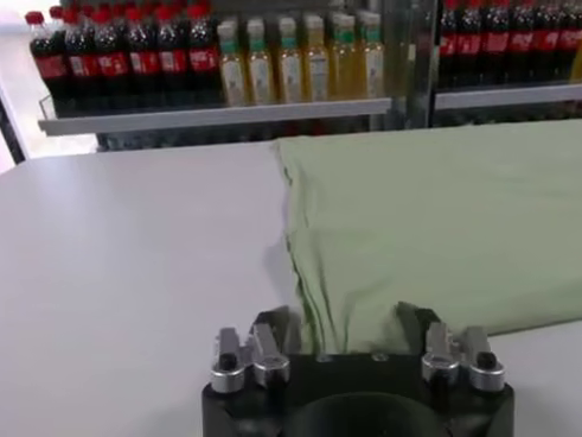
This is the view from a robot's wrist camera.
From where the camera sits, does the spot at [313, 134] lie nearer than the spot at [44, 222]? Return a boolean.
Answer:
False
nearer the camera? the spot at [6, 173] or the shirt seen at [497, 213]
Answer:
Going with the shirt seen at [497, 213].
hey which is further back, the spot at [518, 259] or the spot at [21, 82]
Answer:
Farther: the spot at [21, 82]
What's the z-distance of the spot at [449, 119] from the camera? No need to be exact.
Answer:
Roughly 50 in from the viewpoint.
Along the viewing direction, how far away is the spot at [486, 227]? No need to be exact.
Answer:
Depth: 13 in.
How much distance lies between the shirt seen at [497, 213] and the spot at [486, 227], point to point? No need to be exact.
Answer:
I get 1 in.
